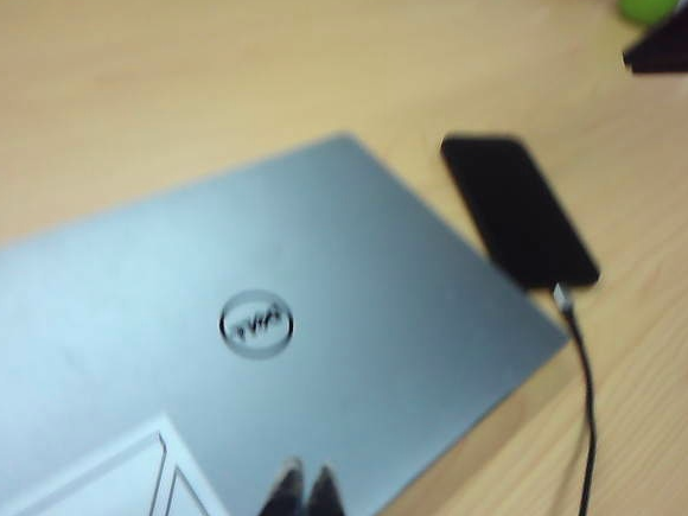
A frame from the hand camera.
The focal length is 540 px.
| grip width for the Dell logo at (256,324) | 3.9 centimeters |
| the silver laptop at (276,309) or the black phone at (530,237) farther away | the black phone |
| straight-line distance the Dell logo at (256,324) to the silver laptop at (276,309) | 1.6 centimeters |
